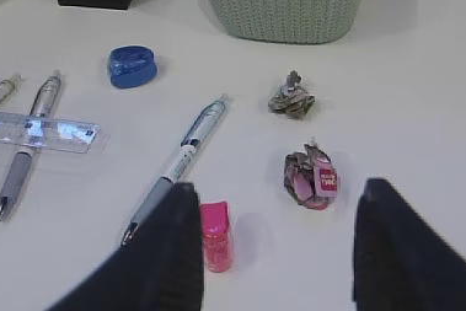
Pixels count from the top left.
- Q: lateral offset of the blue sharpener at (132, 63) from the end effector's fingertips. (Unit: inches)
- Left 4.5 inches
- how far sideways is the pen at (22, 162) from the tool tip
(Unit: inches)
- Left 7.2 inches
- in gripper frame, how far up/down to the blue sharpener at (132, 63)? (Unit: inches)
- Down 5.2 inches
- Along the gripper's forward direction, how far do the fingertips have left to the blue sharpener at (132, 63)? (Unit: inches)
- 14.5 inches
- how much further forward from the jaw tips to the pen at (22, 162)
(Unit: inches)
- 11.3 inches
